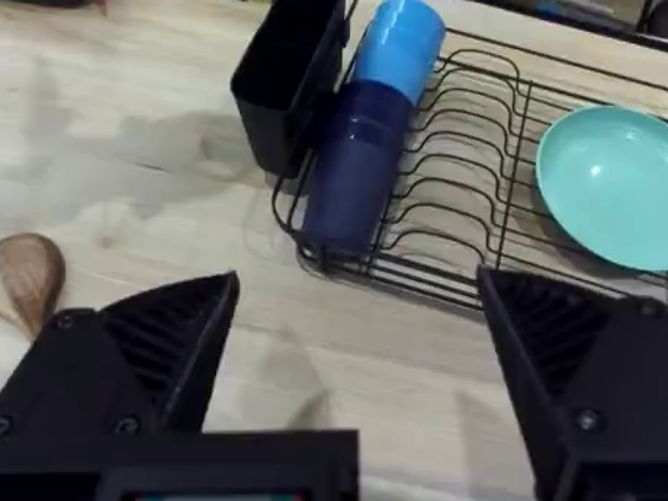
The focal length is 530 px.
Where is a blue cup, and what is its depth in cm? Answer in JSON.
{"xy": [404, 38], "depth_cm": 48.2}
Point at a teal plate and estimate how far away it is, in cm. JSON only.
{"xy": [629, 185], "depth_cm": 51.4}
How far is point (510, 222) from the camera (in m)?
0.506
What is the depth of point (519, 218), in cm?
50.8
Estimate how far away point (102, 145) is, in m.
0.516
